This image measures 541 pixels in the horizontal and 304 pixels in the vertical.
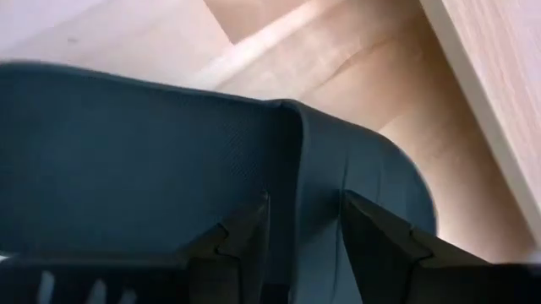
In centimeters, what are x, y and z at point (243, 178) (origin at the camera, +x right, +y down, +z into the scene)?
(-1.5, 1.2, 14.3)

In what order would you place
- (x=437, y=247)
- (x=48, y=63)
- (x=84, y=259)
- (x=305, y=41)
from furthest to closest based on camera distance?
(x=305, y=41) > (x=48, y=63) > (x=437, y=247) > (x=84, y=259)

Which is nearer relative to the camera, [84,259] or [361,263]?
[84,259]

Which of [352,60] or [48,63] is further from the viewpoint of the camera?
[352,60]

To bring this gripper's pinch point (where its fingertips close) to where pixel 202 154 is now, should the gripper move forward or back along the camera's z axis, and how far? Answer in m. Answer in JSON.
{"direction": "forward", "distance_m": 0.029}

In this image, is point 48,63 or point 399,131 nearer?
point 48,63

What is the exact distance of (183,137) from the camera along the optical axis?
137 millimetres

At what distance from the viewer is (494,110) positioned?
0.176 m

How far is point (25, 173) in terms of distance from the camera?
12.1 centimetres

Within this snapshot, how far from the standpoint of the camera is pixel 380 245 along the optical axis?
68 millimetres

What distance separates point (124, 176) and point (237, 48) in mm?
91

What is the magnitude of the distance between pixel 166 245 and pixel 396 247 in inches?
4.52

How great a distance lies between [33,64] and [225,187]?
0.101 meters

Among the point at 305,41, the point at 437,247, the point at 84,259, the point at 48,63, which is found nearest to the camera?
the point at 84,259

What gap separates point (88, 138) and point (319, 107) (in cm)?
12.5

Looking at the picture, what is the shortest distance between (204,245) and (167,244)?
0.292ft

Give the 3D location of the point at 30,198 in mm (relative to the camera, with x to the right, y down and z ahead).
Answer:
(-109, 19, 122)

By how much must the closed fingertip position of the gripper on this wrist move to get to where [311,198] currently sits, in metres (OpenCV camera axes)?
(0.006, -0.001, 0.002)

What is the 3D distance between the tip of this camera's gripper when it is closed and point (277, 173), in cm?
3.7

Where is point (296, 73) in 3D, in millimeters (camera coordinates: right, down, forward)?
(14, -50, 167)

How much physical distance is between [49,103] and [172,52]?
6.1cm

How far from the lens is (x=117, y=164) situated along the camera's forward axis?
0.131 metres

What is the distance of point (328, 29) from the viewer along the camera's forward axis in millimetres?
171

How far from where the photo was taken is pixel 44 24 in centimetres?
12.4

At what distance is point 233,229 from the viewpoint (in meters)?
0.071

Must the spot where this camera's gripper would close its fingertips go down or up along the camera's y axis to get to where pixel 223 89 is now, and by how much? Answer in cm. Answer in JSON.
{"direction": "up", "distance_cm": 5.6}

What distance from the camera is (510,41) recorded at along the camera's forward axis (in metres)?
0.182
